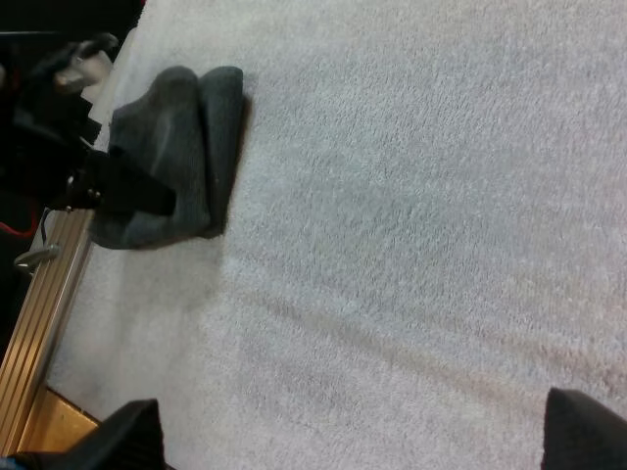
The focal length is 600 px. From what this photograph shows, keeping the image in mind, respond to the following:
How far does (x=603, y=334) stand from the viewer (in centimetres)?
32.5

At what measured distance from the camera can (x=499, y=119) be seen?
39.7cm

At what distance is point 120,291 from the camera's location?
2.007 ft

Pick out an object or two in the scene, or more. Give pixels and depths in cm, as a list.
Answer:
- folded towel (177, 137): 54.6 cm

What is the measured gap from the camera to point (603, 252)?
1.101ft

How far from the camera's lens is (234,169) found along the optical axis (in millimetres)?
552

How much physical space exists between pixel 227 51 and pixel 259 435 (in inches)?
14.76

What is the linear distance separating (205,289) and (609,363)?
0.335 meters

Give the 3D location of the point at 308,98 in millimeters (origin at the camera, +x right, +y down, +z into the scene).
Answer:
(-11, -126, 515)

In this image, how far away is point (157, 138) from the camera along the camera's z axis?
1.905 feet

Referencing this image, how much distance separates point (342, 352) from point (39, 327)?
413 millimetres

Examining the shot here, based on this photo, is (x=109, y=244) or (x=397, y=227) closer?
(x=397, y=227)

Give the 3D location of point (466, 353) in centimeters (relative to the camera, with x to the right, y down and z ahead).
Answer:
(9.0, 6.8, 37.0)

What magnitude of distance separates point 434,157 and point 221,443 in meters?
0.275

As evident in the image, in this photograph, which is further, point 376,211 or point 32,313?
point 32,313

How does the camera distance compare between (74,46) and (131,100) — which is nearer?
(74,46)

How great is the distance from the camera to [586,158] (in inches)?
13.99

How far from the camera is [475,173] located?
39.7 cm
